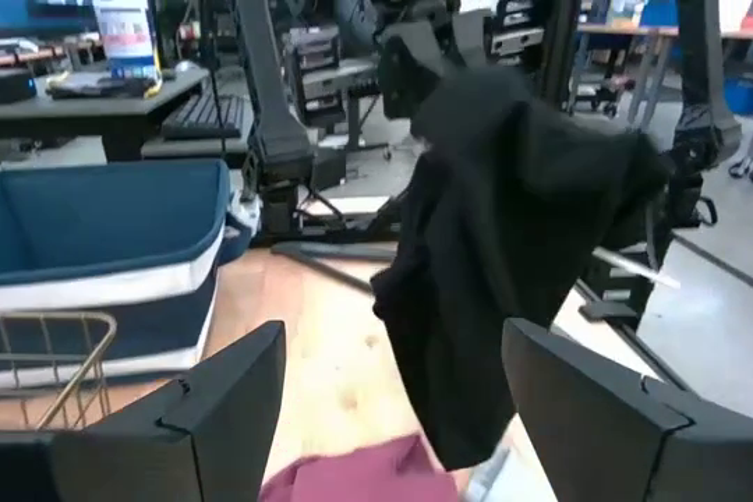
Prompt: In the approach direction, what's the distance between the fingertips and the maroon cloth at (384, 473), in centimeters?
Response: Roughly 11.4 cm.

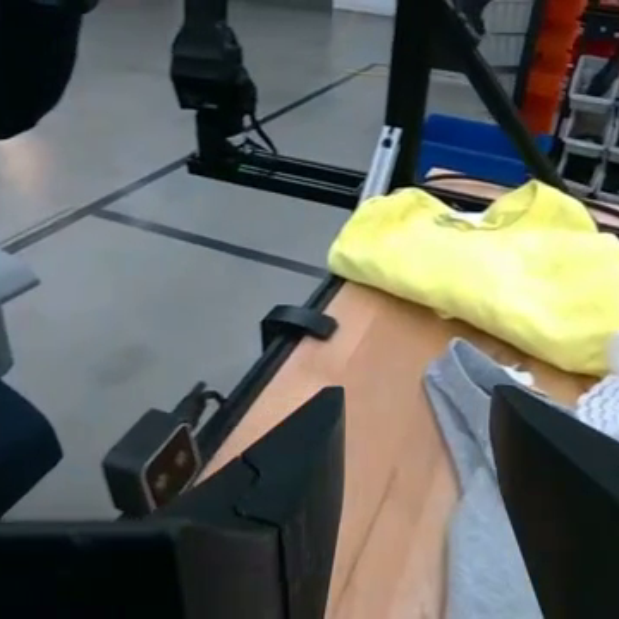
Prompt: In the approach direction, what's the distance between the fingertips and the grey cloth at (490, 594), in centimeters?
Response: Roughly 11.3 cm.

